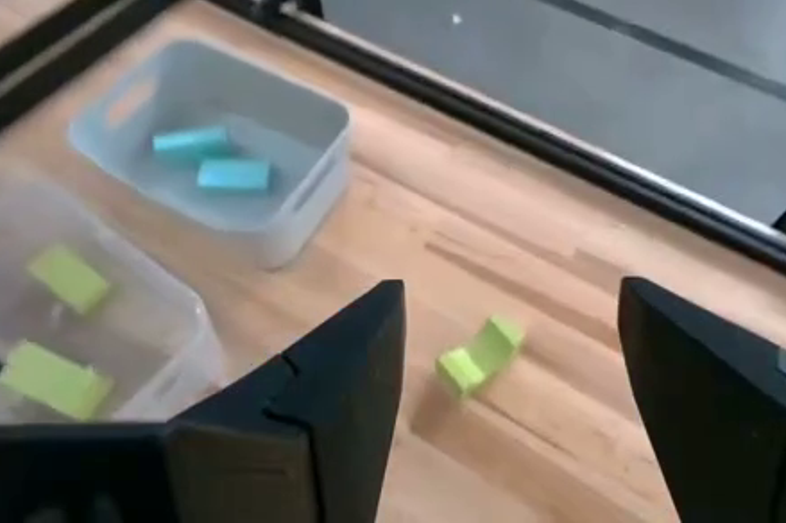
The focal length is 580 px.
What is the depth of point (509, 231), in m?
0.520
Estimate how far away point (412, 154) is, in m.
0.559
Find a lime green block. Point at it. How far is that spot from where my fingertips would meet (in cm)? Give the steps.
Where the fingertips would meet: at (521, 301), depth: about 10.9 cm
Lime green block: at (42, 373), depth: about 39.3 cm
Forward = object depth - fingertip depth = 39.3 - 10.9 = 28.4 cm
Right of the fingertips: about -30.0 cm
Down from the fingertips: about 9.9 cm
Total distance = sqrt(forward^2 + right^2 + down^2) = sqrt(28.4^2 + (-30.0)^2 + 9.9^2) = 42.5 cm
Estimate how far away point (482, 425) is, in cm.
42.9
